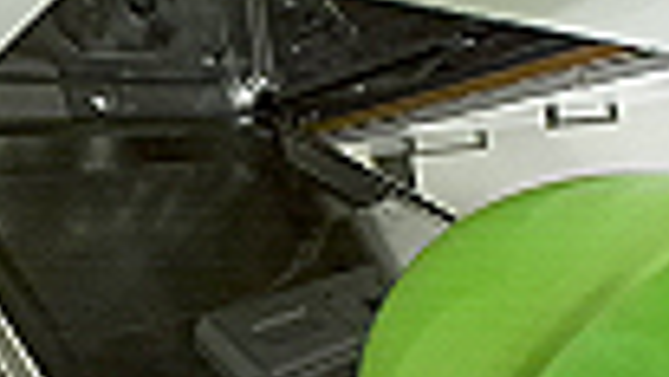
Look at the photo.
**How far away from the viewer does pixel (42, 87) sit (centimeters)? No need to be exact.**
78 centimeters

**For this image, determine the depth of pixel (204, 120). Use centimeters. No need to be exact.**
95 centimeters

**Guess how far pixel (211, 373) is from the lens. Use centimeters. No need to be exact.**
39 centimeters

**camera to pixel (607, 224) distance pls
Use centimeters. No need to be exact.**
11 centimeters

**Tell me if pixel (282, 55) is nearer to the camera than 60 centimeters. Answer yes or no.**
no

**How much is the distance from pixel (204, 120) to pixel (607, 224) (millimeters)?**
884 millimeters

